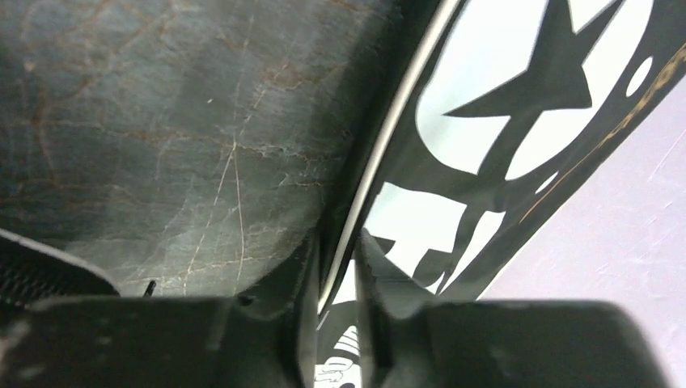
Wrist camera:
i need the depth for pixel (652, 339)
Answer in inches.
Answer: Around 10.8 in.
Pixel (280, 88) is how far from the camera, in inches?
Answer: I'd estimate 4.2 in.
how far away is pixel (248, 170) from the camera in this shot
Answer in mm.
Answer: Estimated at 122 mm.
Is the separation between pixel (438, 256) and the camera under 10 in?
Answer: yep
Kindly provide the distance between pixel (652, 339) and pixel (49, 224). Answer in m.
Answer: 0.386 m
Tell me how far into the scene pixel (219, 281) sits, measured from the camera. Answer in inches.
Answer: Roughly 6.0 in.
